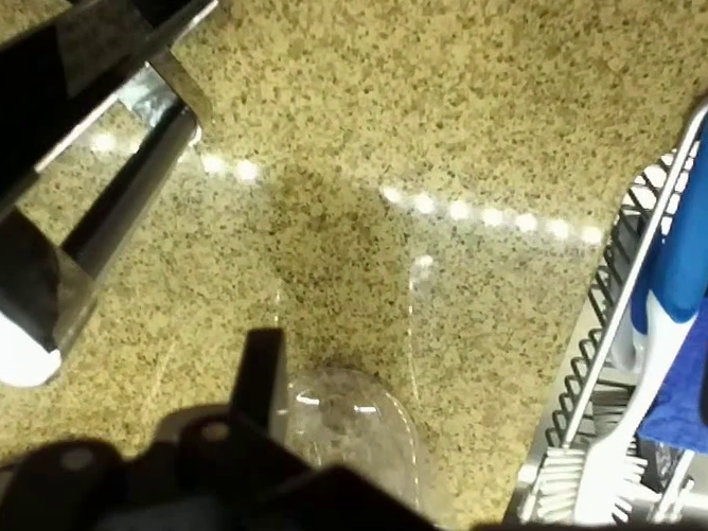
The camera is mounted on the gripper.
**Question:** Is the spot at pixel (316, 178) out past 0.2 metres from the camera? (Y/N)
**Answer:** Y

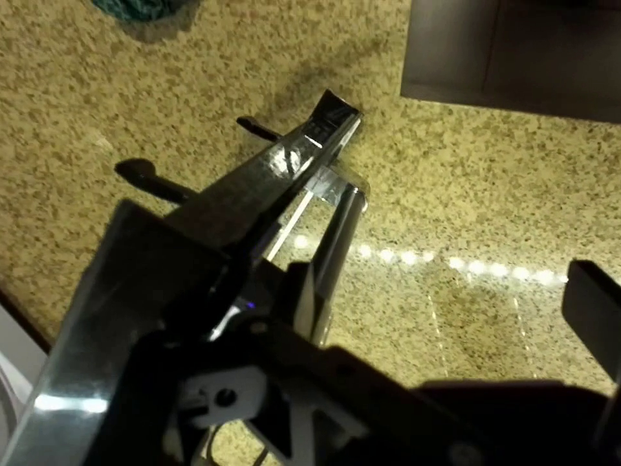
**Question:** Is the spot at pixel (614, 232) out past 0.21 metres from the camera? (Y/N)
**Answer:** Y

